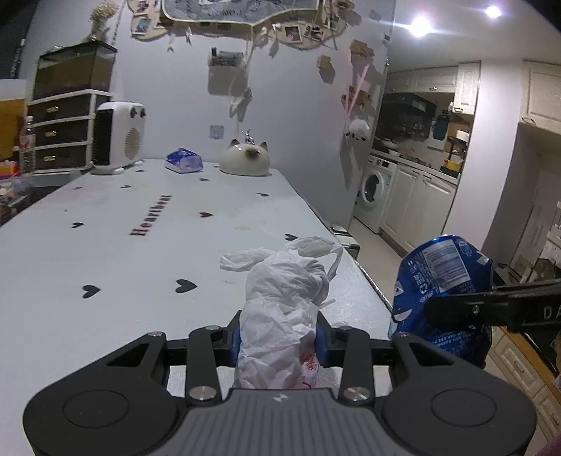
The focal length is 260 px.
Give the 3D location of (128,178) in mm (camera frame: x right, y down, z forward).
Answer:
(-442, -229, 649)

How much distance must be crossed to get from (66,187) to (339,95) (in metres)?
1.055

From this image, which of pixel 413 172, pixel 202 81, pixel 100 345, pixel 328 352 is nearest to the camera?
pixel 328 352

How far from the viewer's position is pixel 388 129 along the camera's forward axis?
3.030 metres

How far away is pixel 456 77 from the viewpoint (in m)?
1.495

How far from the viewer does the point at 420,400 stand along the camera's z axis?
5.2 cm

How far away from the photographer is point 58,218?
0.374 metres

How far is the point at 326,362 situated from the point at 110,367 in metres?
0.081

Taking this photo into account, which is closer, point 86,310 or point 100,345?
point 100,345

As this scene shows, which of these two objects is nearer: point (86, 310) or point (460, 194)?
point (86, 310)

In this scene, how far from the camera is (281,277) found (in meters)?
0.147

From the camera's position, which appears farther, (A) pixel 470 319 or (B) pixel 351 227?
(B) pixel 351 227

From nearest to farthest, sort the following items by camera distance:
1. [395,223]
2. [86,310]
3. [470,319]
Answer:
[470,319]
[86,310]
[395,223]

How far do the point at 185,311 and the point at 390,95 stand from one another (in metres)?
3.305

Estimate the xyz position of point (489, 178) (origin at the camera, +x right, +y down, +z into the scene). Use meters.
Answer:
(1.441, -0.539, 1.317)

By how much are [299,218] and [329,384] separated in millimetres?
407

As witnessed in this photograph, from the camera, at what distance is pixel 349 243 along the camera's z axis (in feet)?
3.416

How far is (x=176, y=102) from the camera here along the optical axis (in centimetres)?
84.4

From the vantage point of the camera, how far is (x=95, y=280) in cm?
25.8

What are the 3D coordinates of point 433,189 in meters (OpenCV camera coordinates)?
(1.312, -0.578, 1.913)

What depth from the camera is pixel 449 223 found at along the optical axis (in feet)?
5.707

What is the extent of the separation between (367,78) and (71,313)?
1240 millimetres

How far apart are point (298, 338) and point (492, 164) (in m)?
1.976
